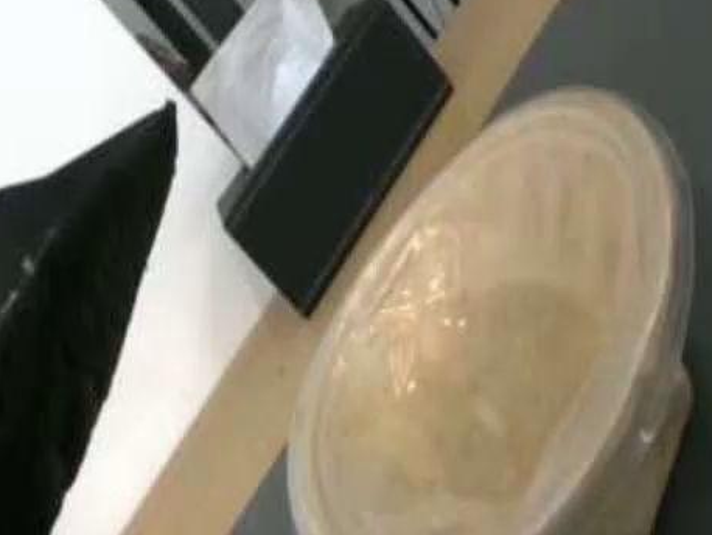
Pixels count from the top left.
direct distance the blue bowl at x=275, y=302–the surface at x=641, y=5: can't see any blue bowl
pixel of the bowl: x=501, y=353
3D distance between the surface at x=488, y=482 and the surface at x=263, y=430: 347 millimeters
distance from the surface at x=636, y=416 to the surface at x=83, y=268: 118 millimeters
